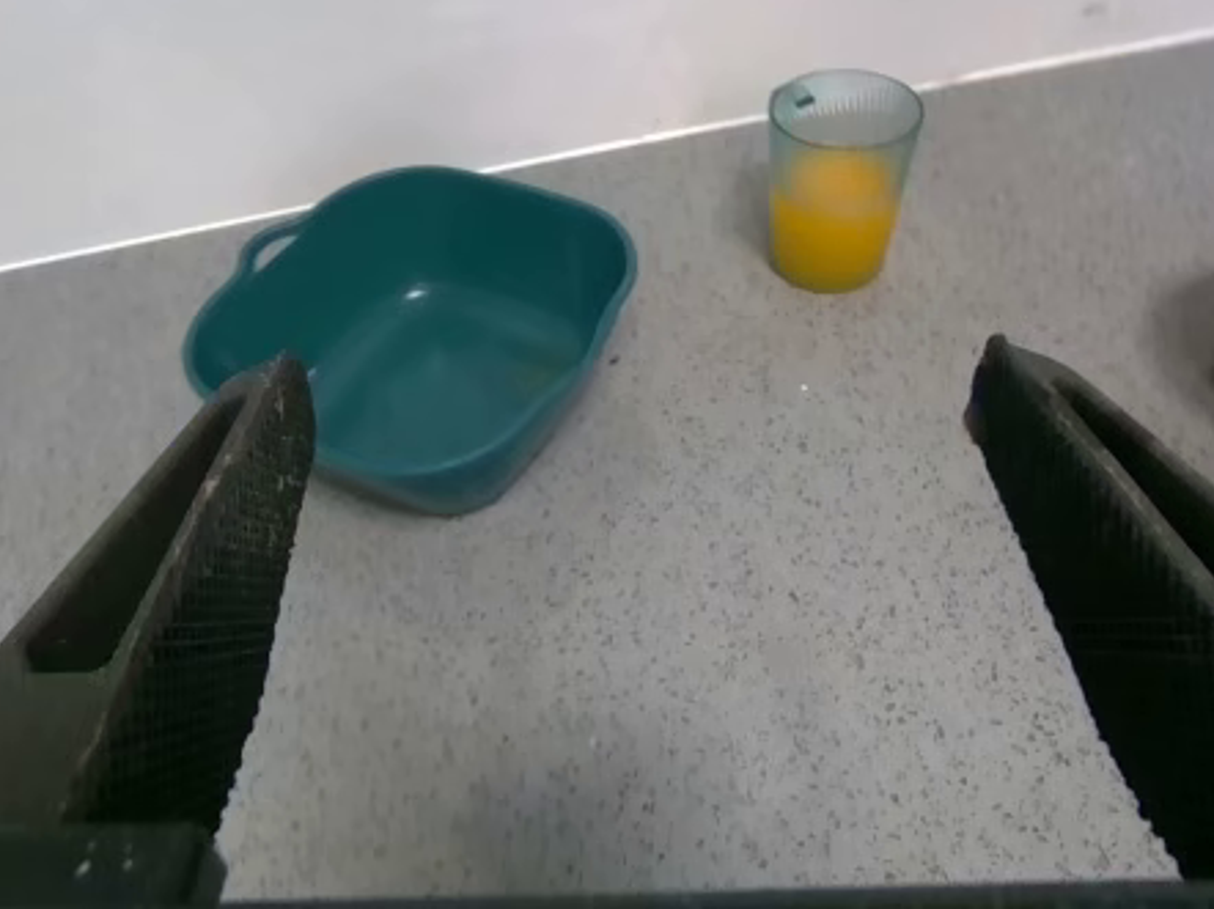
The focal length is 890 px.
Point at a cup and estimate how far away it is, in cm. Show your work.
Position in the image: (847, 113)
Edge pixels: (845, 70), (845, 289)
Size in the image = 289 - 70 = 219 px
Real size ≈ 13.0 cm
Depth = focal length · real size / size in the image = 890 · 13.0 / 219 = 52.8 cm
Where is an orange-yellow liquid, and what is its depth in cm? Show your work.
Position in the image: (833, 193)
Edge pixels: (773, 221), (894, 221)
Size in the image = 894 - 773 = 121 px
Real size ≈ 6.9 cm
Depth = focal length · real size / size in the image = 890 · 6.9 / 121 = 50.8 cm
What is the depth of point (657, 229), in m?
0.609
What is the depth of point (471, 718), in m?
0.391
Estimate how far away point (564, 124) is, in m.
0.667
